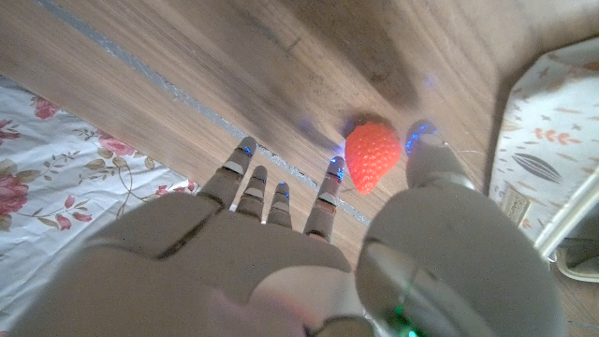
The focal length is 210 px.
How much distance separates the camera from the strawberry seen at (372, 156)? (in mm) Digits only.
141
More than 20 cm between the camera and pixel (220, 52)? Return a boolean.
false
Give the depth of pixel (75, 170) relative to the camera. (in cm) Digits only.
35.1
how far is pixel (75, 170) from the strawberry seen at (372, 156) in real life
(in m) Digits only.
0.477
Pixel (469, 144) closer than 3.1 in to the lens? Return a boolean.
false
